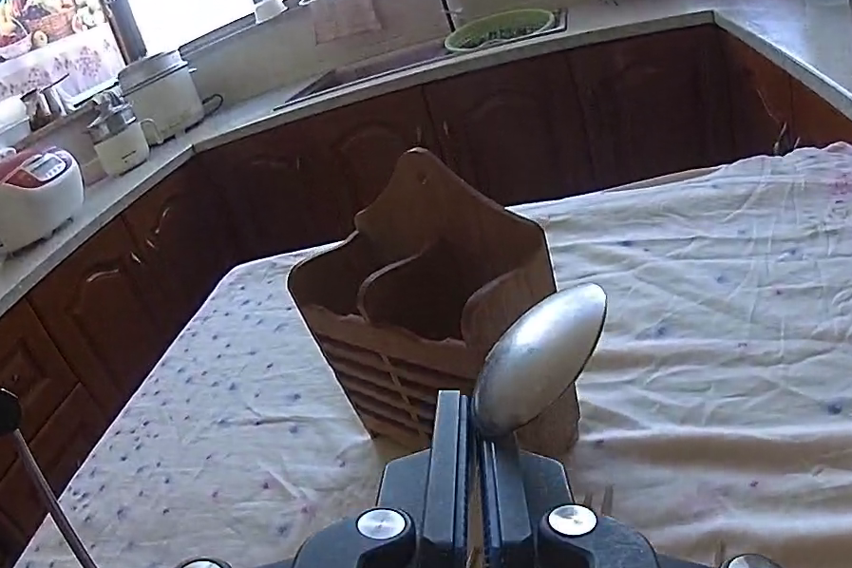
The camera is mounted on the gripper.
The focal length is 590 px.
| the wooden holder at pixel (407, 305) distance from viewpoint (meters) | 0.31 |
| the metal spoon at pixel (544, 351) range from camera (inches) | 4 |
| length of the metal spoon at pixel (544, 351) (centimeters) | 4 |
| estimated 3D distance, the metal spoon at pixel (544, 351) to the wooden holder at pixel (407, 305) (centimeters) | 21 |
